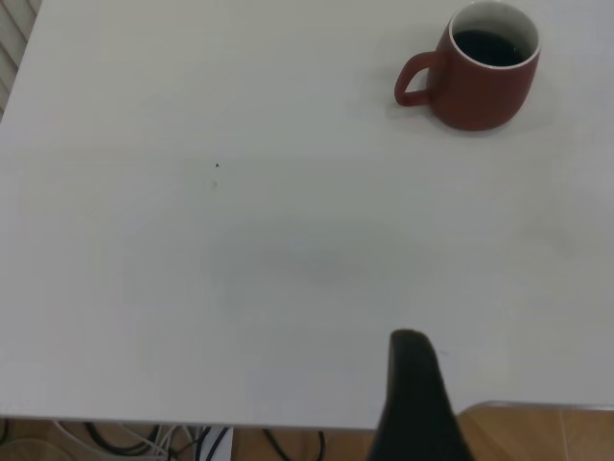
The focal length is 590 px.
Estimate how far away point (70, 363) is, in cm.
47.8
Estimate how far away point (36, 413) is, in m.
0.46
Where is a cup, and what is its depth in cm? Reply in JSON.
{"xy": [479, 71], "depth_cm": 49.6}
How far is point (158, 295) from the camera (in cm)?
50.0
